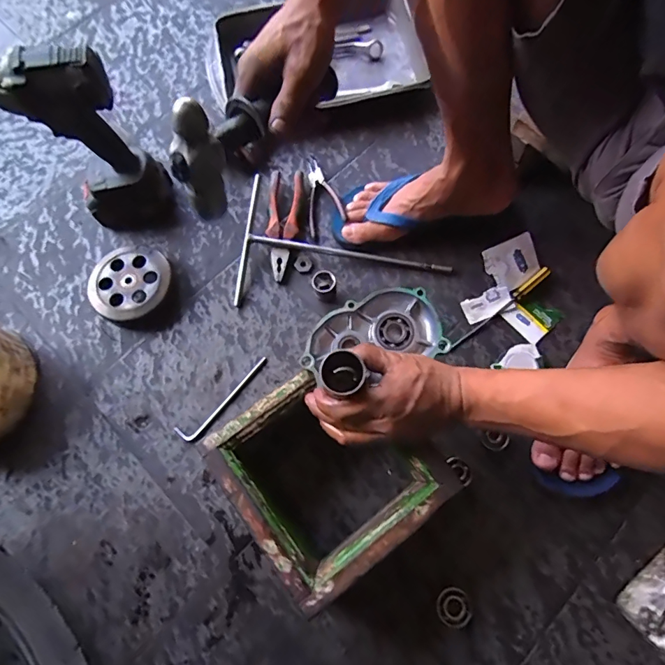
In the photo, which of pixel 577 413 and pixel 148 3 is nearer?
pixel 577 413

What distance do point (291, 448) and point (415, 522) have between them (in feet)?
0.647

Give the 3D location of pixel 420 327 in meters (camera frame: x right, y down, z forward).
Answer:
(0.095, -0.006, 0.462)

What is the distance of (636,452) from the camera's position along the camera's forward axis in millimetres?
306

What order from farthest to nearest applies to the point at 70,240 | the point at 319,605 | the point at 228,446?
1. the point at 70,240
2. the point at 228,446
3. the point at 319,605

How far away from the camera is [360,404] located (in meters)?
0.375

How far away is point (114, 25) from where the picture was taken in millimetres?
793

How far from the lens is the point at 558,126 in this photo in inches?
16.65

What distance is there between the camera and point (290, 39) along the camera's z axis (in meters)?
0.365

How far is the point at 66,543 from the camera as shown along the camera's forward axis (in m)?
0.513

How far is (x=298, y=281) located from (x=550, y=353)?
1.177 feet

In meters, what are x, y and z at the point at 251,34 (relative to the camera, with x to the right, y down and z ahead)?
(-0.144, -0.531, 0.766)

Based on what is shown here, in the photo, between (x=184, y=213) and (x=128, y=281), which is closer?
(x=128, y=281)

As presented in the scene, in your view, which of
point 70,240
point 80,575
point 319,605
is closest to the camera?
point 319,605

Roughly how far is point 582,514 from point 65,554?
0.616m

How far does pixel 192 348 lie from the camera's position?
1.940 feet

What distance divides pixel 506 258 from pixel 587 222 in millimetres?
141

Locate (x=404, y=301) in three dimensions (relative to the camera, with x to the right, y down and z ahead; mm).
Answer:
(78, -34, 463)

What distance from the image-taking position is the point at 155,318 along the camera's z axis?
1.995 feet

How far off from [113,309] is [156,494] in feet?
0.826

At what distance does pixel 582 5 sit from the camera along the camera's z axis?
33.3cm

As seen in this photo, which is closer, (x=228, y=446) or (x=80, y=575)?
(x=228, y=446)

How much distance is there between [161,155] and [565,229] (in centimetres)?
63.4
